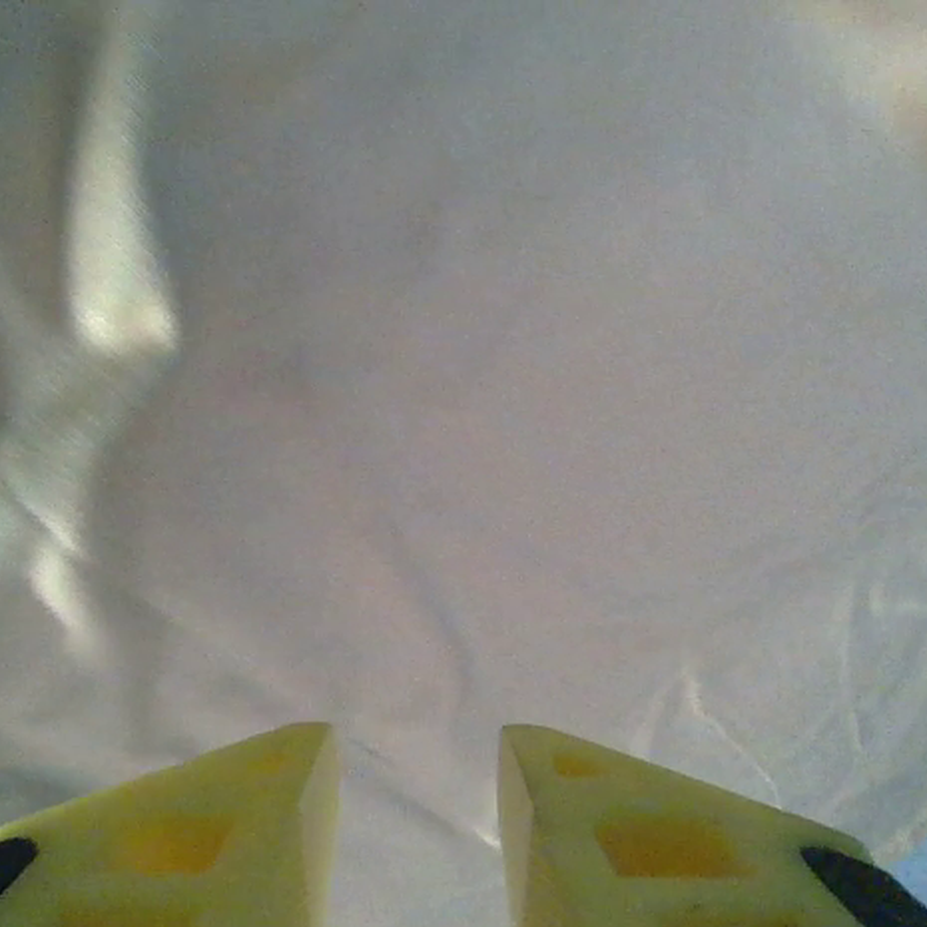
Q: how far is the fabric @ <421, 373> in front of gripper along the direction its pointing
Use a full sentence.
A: The axial distance from the jaws to the fabric is 0.079 metres.
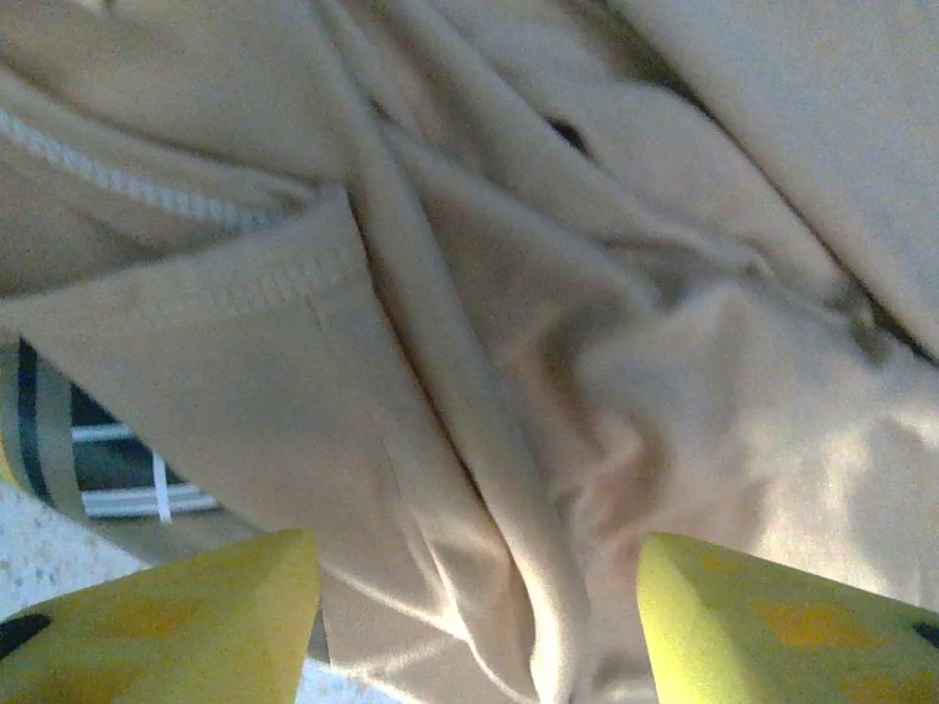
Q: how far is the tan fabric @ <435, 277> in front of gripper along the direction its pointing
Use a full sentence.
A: The axial distance from the jaws to the tan fabric @ <435, 277> is 0.035 metres.
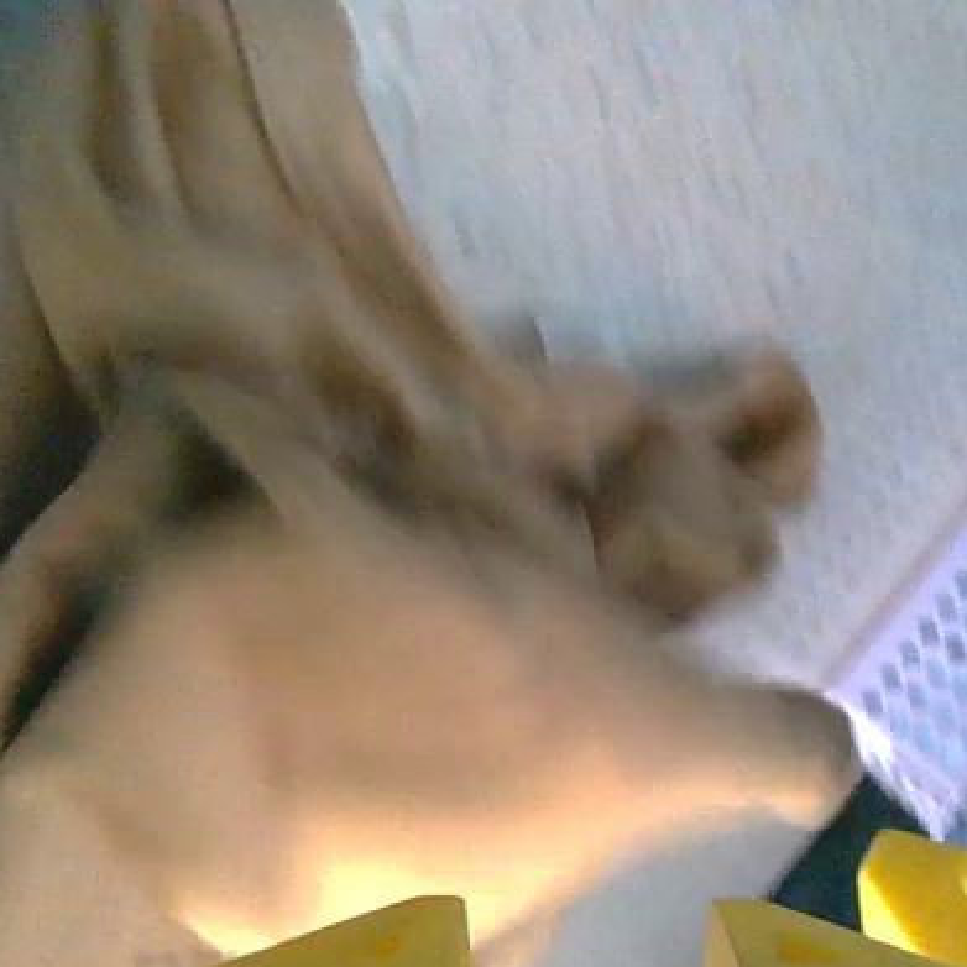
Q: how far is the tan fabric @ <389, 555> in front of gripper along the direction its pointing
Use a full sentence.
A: The axial distance from the jaws to the tan fabric is 0.059 metres.
